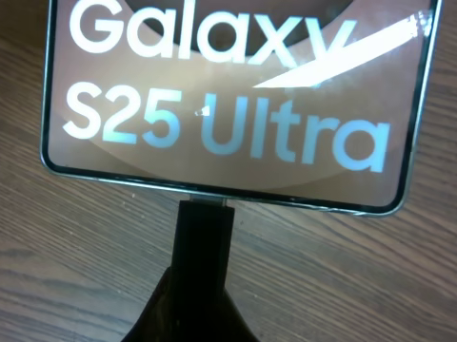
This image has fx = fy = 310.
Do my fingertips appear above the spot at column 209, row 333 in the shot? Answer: yes
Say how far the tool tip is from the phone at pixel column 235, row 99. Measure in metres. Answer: 0.059m
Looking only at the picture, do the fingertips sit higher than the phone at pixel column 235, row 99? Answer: no
